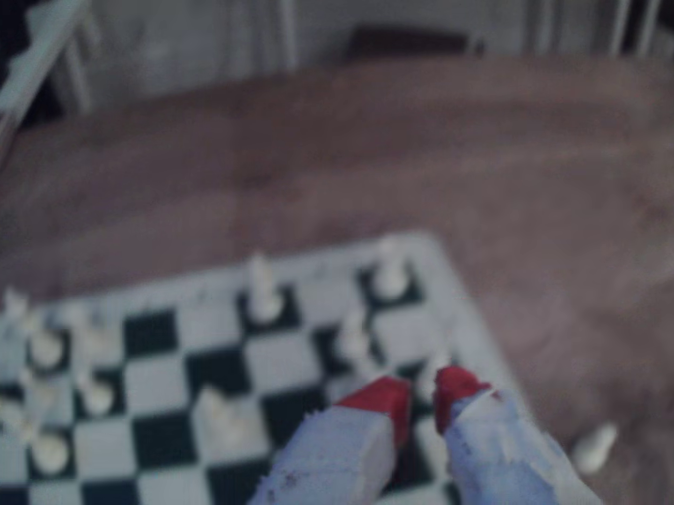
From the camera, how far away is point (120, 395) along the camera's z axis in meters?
0.295

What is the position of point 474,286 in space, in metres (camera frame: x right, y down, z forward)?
(0.085, 0.021, 0.352)

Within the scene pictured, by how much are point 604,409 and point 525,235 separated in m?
0.142

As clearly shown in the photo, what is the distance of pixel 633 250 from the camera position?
37.4cm

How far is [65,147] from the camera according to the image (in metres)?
0.472

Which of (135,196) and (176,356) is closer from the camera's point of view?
(176,356)

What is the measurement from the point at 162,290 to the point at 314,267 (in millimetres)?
99

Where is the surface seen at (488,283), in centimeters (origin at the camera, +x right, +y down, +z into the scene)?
(9.5, 1.9, 35.5)

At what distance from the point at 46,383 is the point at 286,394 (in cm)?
14.9

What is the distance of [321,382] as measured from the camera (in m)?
0.305

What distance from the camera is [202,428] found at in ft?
0.928

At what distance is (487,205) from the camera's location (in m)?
0.407

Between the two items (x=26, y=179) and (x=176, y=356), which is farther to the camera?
(x=26, y=179)

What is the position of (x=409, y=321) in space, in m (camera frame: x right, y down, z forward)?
(0.042, 0.041, 0.335)

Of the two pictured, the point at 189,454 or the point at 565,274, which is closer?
the point at 189,454

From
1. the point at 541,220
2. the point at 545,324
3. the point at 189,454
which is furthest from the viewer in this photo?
the point at 541,220

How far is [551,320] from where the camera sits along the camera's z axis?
1.096 feet

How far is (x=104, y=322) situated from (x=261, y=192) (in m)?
0.152

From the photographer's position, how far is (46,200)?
1.374 feet

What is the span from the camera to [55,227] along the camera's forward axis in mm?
395

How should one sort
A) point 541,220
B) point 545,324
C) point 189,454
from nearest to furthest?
point 189,454 → point 545,324 → point 541,220

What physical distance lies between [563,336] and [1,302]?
1.248 feet

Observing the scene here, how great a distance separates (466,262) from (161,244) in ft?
0.672
